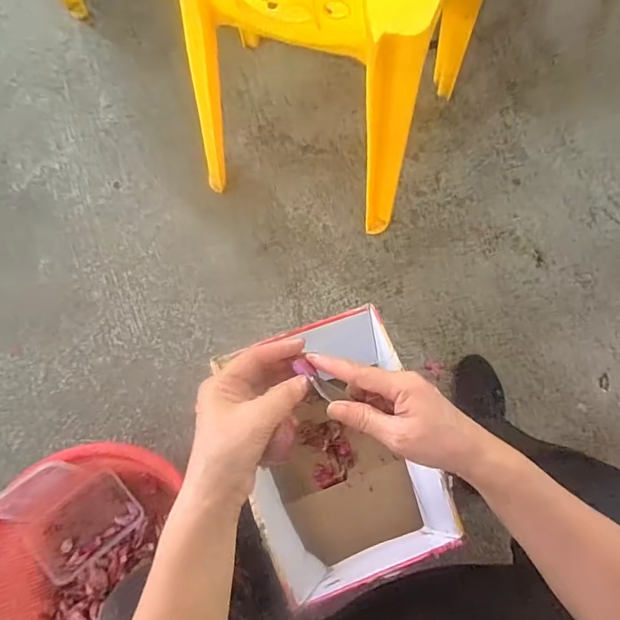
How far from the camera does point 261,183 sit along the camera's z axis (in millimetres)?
1013

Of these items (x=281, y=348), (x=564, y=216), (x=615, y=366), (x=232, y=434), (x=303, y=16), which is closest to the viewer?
(x=232, y=434)

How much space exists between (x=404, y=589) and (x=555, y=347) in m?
0.62

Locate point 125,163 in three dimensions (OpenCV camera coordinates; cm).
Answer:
(-39.9, -31.8, 105.1)

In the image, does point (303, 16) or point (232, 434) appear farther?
point (303, 16)

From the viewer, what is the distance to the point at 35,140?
1.08 meters

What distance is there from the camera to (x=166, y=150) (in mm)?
1059

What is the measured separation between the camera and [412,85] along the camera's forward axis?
727 mm

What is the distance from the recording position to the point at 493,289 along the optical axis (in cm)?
93.5

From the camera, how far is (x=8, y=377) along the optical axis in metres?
0.90

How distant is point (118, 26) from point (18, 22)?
226 mm

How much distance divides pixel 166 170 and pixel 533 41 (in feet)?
3.06

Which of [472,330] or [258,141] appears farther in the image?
[258,141]

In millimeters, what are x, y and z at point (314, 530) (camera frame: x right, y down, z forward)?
(9, 384, 776)

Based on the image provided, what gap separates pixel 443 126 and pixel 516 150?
175 millimetres

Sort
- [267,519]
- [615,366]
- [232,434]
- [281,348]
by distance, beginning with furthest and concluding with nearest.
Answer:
[615,366] → [267,519] → [281,348] → [232,434]

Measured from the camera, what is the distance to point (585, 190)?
3.261 feet

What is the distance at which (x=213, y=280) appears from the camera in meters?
0.95

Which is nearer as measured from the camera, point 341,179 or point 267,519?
point 267,519

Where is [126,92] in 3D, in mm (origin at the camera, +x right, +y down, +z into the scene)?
(-416, -496, 1117)

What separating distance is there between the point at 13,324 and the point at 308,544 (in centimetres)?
70.0

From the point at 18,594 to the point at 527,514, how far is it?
773 millimetres

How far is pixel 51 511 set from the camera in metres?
0.76
